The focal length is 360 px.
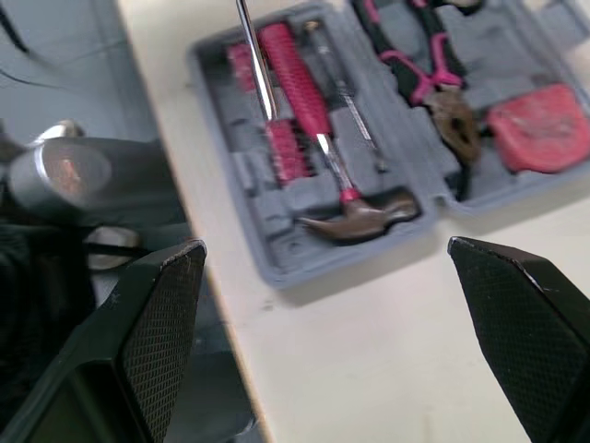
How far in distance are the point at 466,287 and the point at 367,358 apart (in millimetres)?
143

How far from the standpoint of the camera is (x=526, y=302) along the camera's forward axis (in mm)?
69

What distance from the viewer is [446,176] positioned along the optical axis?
237mm

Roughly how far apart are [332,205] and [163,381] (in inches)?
7.10

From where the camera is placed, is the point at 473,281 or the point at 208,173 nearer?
the point at 473,281

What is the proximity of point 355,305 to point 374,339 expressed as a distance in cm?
2.4

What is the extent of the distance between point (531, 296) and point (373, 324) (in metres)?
0.17

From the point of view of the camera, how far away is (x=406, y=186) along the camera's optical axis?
0.24 m

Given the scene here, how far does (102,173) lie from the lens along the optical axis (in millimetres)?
363

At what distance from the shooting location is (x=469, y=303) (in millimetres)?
94

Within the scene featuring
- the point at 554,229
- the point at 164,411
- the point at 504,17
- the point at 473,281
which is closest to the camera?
the point at 164,411

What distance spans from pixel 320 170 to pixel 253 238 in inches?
2.57

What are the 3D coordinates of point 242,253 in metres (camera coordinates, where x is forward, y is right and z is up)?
(0.244, -0.037, -0.020)

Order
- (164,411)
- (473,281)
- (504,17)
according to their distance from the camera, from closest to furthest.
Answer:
1. (164,411)
2. (473,281)
3. (504,17)

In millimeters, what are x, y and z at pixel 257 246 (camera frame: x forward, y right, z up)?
(233, -25, -15)

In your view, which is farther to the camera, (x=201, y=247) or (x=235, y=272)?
(x=235, y=272)

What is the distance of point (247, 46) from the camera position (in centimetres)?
27.6

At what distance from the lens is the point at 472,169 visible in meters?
0.24

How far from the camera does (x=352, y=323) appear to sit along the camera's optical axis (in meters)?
0.23

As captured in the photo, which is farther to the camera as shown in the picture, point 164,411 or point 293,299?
point 293,299

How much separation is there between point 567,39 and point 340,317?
0.25m

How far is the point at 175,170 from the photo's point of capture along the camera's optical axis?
0.878 feet

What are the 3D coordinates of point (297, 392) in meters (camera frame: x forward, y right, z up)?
(0.221, 0.000, -0.103)
